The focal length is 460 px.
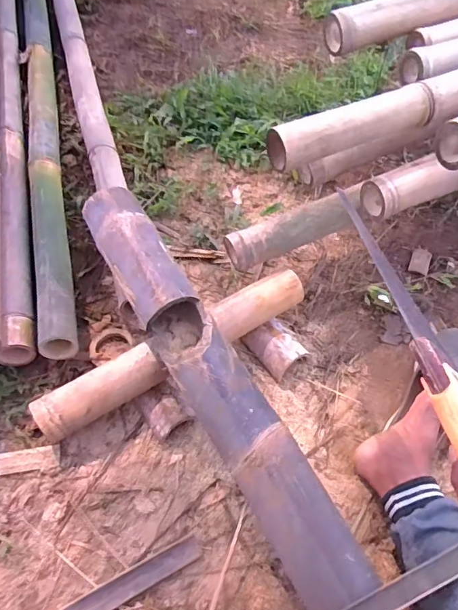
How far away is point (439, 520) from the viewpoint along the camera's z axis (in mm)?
563

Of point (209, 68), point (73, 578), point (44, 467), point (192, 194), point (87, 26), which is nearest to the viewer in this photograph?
point (73, 578)

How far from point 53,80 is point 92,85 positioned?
15.4 centimetres

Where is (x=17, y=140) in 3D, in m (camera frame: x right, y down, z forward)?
(-0.502, -0.391, 1.181)

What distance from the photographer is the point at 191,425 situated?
0.78 m

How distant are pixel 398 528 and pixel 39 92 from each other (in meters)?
1.30

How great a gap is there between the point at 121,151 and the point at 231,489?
87.9cm

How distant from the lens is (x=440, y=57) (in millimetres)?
860

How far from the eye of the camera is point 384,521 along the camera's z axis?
672mm

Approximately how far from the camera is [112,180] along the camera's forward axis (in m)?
1.04

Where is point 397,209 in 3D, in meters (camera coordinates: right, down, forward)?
(0.289, -0.162, 0.773)

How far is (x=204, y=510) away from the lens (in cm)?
68.8

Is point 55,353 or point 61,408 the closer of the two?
point 61,408

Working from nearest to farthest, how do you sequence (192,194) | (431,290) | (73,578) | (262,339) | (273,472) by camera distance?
(273,472)
(73,578)
(262,339)
(431,290)
(192,194)

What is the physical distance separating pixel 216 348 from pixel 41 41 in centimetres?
142.0

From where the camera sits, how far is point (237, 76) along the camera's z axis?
1428 mm

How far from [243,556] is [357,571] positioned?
0.642 feet

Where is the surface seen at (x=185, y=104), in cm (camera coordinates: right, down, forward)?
(-11.4, -54.9, 132.3)

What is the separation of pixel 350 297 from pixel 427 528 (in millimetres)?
495

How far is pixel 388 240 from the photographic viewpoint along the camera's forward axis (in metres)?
1.06

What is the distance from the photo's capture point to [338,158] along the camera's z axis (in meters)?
0.85

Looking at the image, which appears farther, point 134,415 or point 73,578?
point 134,415

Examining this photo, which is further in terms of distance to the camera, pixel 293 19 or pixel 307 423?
pixel 293 19
